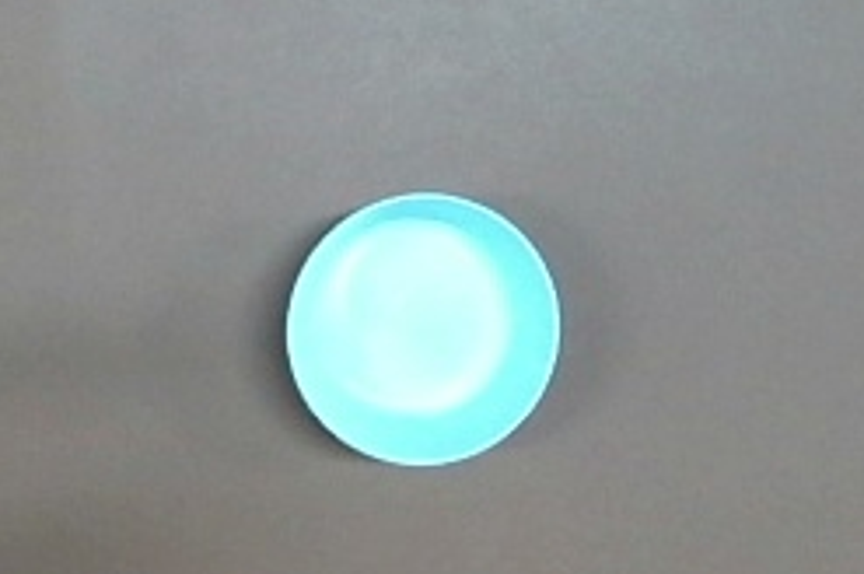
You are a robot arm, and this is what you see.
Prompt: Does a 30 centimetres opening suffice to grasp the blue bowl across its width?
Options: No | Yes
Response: Yes

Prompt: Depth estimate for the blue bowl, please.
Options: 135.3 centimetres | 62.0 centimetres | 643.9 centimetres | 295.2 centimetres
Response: 62.0 centimetres

